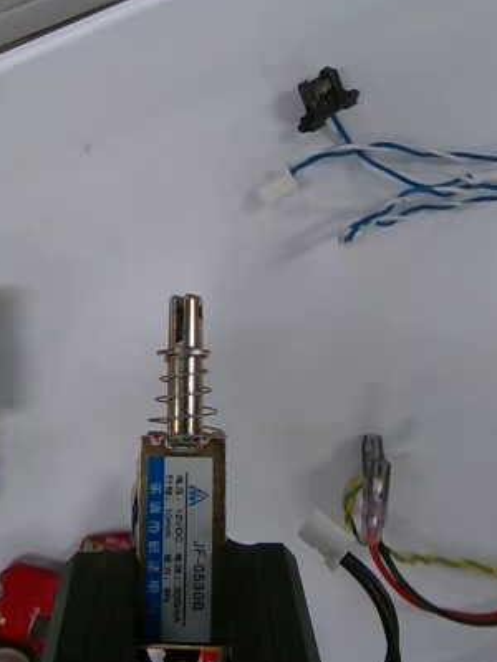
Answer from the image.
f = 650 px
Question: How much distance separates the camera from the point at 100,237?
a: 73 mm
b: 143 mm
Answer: b

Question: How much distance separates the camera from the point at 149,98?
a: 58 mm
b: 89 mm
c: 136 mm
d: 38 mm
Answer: c

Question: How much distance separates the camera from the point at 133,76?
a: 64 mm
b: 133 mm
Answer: b

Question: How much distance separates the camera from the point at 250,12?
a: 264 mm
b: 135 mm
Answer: b

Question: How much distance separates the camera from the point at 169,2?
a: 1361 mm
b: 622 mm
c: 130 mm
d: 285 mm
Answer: c

